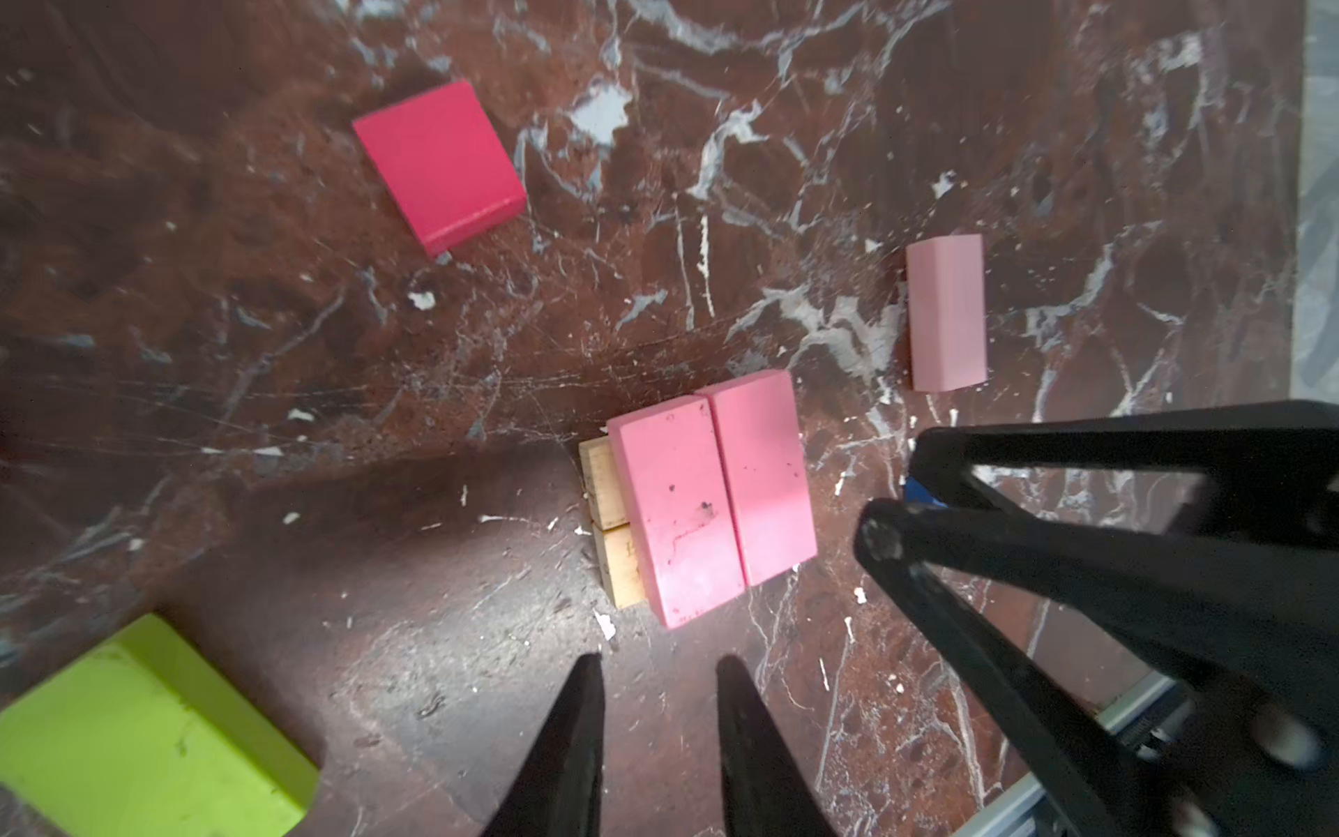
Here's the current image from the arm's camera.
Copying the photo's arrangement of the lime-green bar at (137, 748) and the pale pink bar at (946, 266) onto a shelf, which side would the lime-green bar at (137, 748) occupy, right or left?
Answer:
left
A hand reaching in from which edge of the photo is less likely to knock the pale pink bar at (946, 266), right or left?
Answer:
left
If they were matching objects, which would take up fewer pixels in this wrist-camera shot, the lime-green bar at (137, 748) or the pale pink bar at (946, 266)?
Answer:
the pale pink bar
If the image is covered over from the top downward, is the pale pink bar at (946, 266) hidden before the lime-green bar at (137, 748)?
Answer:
yes
